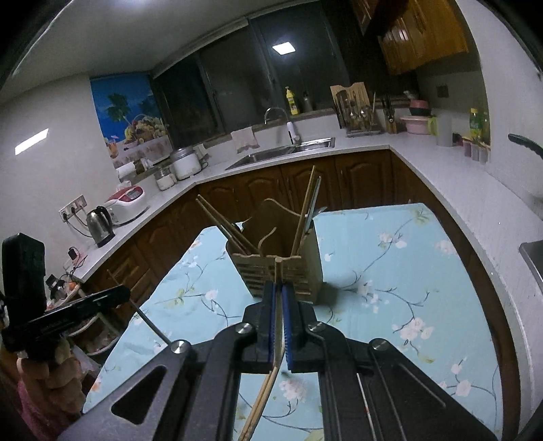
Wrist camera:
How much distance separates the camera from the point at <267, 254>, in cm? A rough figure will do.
It's about 35 cm away.

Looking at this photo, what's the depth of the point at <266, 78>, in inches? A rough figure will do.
62 in or so.

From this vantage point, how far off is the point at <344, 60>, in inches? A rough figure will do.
I'd estimate 50 in.

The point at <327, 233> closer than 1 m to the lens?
yes

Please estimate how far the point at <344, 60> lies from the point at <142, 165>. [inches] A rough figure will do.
About 82 in.

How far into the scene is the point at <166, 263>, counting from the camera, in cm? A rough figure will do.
Its depth is about 125 cm.

